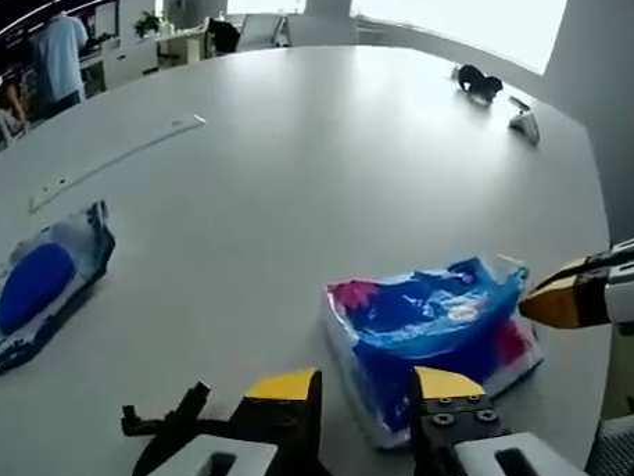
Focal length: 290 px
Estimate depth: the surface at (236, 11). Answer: 311.7 cm
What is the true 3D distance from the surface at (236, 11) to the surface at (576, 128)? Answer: 422.5 cm
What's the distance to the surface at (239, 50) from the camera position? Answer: 191.8 cm
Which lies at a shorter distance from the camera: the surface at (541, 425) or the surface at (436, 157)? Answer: The surface at (541, 425)
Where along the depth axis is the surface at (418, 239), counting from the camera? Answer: 24.0 cm
